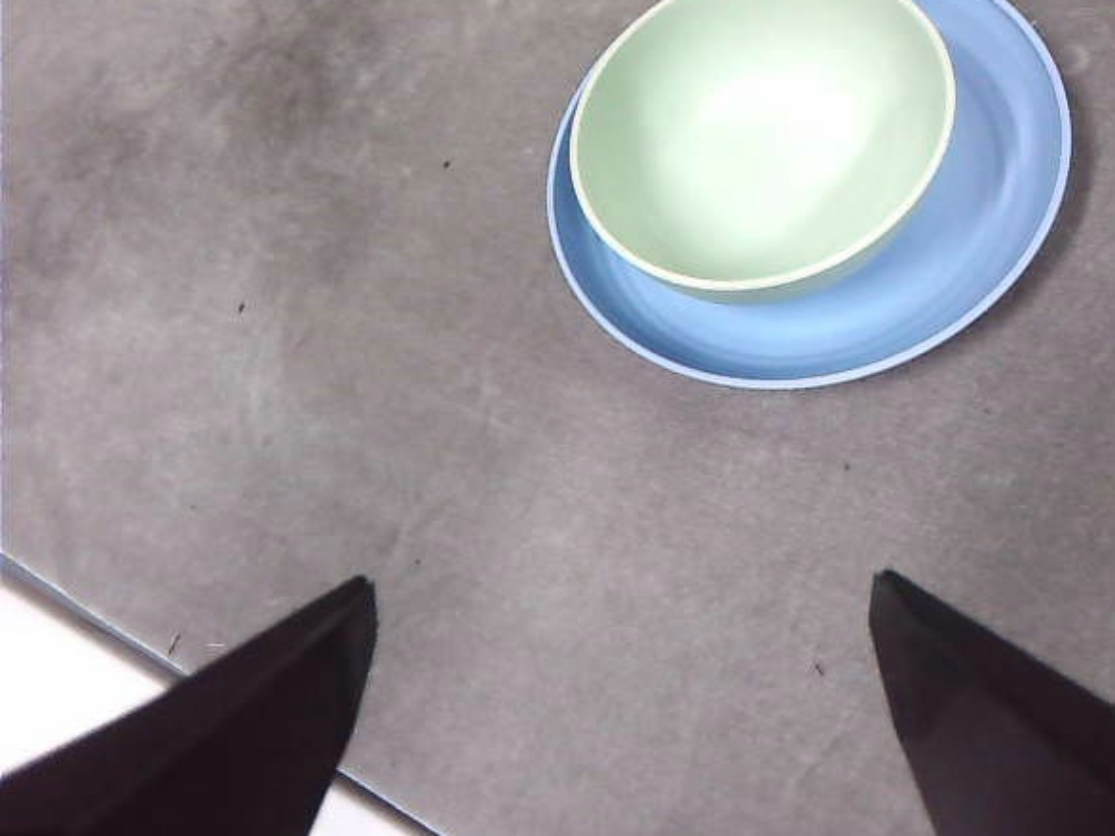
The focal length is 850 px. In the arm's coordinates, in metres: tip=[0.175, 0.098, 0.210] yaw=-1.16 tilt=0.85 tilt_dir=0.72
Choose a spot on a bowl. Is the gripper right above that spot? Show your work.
Bowl: pixel (760, 124)
Where the gripper would land: (807, 710)
Gap right in the image ≈ 0.003 m
Gap up in the image ≈ 0.237 m
Image right, in the arm's axes = (cos(yaw), sin(yaw)) = (cos(-1.16), sin(-1.16)) = (0.399, -0.917)
Image up, in the arm's axes = (-sin(yaw), cos(yaw)) = (0.917, 0.399)
Move = gap right · image right + gap up · image up = 0.003 · (0.399, -0.917) + 0.237 · (0.917, 0.399) = (0.219, 0.092) m
New position = tip + move = (0.175, 0.098) + (0.219, 0.092) = (0.394, 0.190) m
Distance to move = √(0.219² + 0.092²) = 0.238 m
Lined up (within 0.02 m)? 0.238 ≥ 0.02, so no
